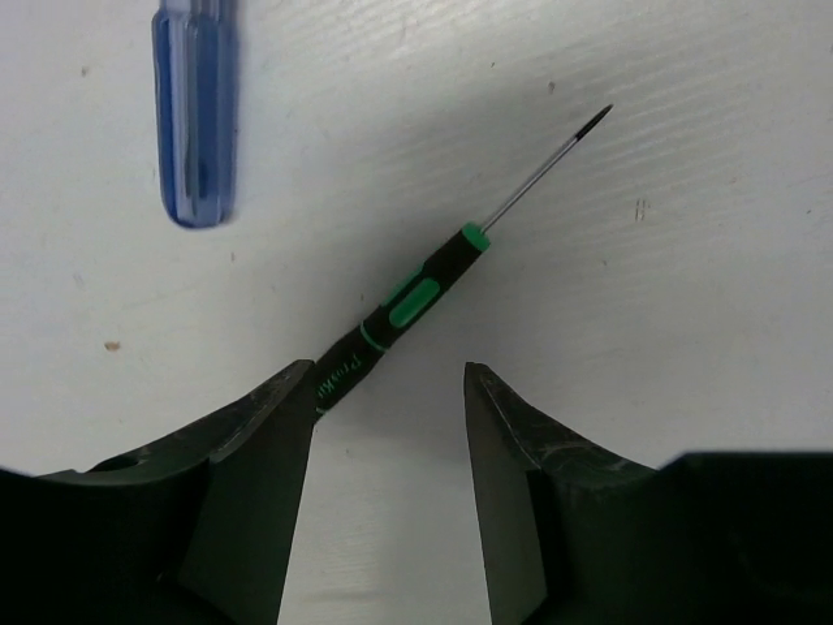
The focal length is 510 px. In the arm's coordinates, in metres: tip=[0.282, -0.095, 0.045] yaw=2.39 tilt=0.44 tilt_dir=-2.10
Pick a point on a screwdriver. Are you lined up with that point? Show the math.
Screwdriver: at (352, 358)
Where the gripper would land: (398, 338)
Gap right in the image ≈ -0.016 m
Gap up in the image ≈ -0.008 m
Image right, in the arm's axes = (cos(yaw), sin(yaw)) = (cos(2.39), sin(2.39)) = (-0.731, 0.683)
Image up, in the arm's axes = (-sin(yaw), cos(yaw)) = (-0.683, -0.731)
Move = gap right × image right + gap up × image up = -0.016 × (-0.731, 0.683) + (-0.008) × (-0.683, -0.731) = (0.017, -0.005) m
New position = tip + move = (0.282, -0.095) + (0.017, -0.005) = (0.299, -0.100) m
Distance to move = √(0.017² + (-0.005)²) = 0.018 m
Lined up (within 0.02 m)? 0.018 < 0.02, so yes
